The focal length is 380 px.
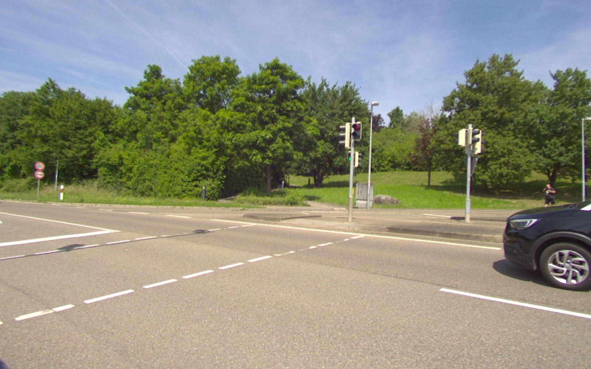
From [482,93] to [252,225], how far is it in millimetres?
29335

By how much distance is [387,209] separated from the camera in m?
24.0

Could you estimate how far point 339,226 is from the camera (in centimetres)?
1217

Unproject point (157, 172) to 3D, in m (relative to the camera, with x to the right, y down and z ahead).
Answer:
(-10.91, -0.89, 29.64)

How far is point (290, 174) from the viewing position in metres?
65.9

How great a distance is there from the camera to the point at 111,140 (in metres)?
38.5

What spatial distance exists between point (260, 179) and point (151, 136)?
1263 centimetres

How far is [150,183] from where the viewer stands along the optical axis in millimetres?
30071

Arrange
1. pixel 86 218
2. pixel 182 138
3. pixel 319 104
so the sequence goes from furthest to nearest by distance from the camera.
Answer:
1. pixel 319 104
2. pixel 182 138
3. pixel 86 218

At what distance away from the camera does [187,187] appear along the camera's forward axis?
28134 mm

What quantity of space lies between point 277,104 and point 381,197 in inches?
366

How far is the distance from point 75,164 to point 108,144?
3.82 meters

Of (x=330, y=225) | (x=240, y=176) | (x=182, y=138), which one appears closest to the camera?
(x=330, y=225)

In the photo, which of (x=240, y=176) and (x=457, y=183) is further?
(x=457, y=183)

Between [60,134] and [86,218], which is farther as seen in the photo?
[60,134]

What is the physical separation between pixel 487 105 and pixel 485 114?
70 cm

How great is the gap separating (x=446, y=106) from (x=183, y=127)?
23.6 meters

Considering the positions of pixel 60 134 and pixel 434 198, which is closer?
pixel 434 198

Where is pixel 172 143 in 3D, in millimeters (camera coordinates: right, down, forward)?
(-12130, -3900, 36947)

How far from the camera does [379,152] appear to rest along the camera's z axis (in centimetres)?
5701

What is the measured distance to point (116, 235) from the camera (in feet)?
32.9

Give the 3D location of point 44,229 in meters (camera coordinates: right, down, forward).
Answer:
(-7.70, 1.34, 11.46)

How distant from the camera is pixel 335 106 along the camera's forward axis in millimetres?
43260
